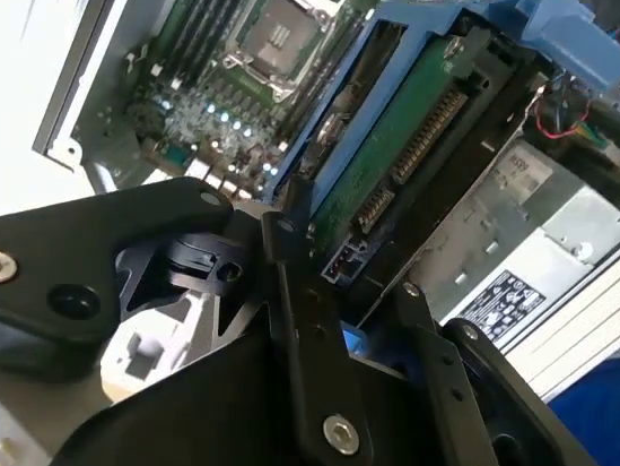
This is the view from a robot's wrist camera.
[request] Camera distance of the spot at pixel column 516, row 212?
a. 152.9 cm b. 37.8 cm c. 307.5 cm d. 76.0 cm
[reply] b
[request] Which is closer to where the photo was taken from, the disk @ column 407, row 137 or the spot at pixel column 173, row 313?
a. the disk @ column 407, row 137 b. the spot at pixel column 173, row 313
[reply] a
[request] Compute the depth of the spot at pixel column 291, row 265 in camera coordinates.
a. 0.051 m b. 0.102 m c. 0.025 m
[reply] b
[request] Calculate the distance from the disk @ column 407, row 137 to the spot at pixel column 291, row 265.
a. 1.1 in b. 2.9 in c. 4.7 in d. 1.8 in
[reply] d
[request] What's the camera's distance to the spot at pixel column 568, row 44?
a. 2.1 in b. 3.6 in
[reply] b
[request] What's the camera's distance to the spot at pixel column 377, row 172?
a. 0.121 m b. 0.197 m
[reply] a
